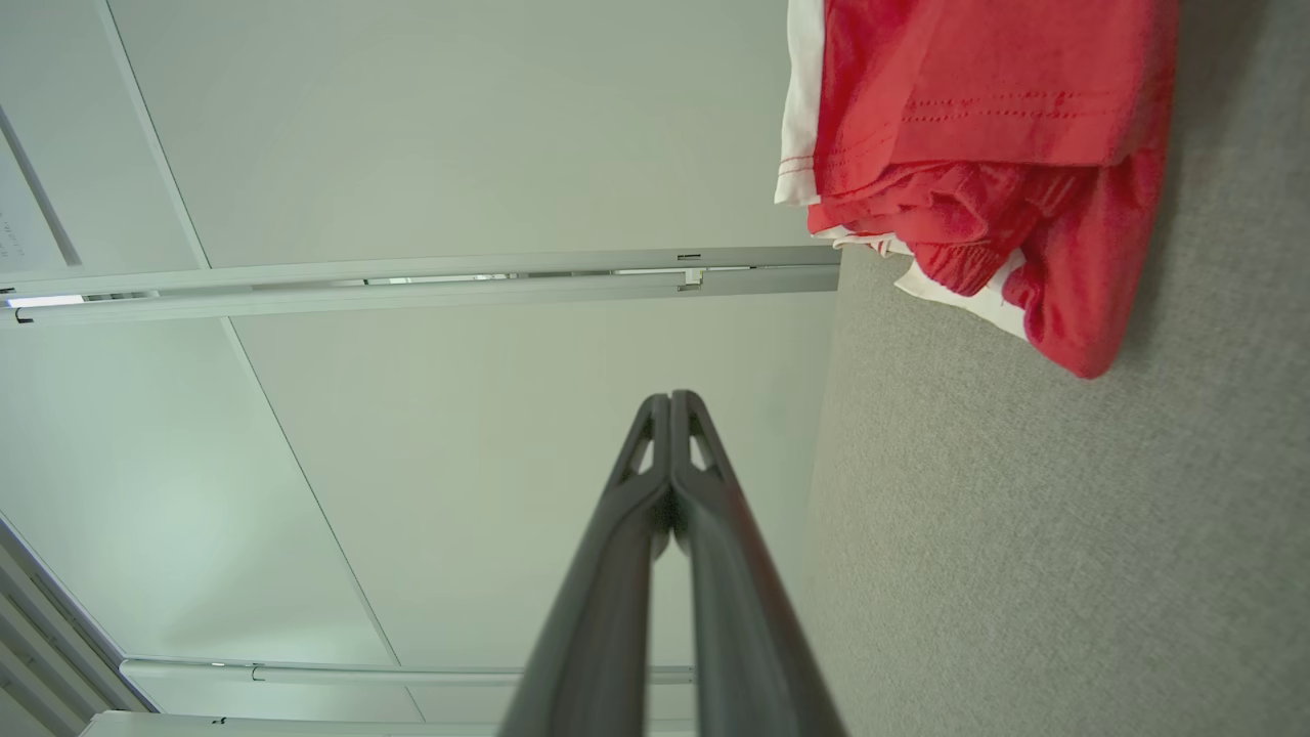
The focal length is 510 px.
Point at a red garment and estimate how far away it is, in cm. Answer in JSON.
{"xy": [989, 146], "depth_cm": 12.8}
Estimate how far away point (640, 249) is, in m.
0.475
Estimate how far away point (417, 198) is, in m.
0.457
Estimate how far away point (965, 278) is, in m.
0.151
